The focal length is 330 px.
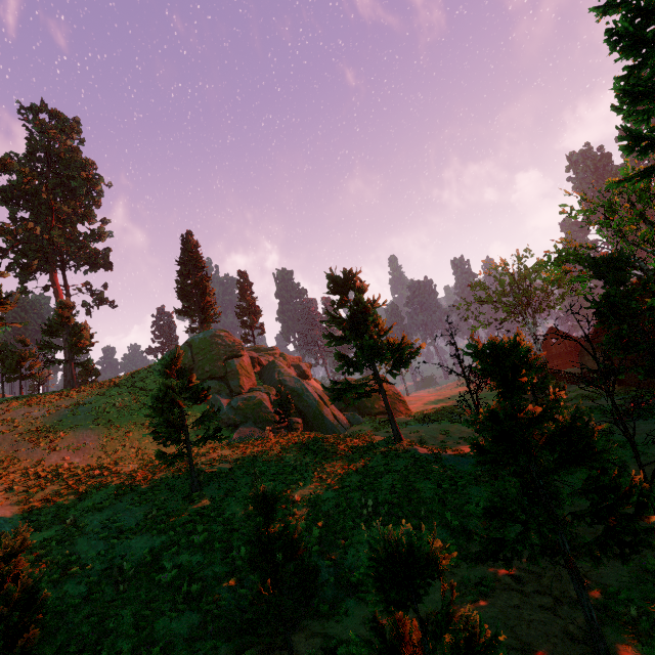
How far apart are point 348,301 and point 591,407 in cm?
1858

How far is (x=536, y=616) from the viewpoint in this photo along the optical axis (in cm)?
731

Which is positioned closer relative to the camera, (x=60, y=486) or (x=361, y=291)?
(x=60, y=486)

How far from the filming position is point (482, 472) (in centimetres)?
649

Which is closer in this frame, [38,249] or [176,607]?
[176,607]

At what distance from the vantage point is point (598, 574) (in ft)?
27.4

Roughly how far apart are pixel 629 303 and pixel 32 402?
132 feet

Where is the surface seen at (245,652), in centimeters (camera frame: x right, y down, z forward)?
(-187, 736, 742)

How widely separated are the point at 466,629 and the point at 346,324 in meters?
18.8

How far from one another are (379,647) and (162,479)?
50.0 ft

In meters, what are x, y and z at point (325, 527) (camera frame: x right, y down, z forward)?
(-0.05, 7.08, 11.59)

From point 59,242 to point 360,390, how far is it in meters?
44.7

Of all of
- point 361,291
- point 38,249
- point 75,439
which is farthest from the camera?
point 38,249

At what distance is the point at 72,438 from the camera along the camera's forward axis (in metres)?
22.4

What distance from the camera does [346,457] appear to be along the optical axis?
17.3m

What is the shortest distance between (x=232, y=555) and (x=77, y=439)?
18863mm

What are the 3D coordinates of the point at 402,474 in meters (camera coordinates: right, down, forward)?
(3.48, 6.80, 15.16)

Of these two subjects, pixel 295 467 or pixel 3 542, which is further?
pixel 295 467

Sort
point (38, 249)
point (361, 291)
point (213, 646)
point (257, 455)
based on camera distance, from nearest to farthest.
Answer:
point (213, 646)
point (257, 455)
point (361, 291)
point (38, 249)

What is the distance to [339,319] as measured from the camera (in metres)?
20.7

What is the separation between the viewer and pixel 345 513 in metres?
12.3

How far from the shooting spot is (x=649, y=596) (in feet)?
24.0

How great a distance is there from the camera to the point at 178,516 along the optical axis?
1223 centimetres
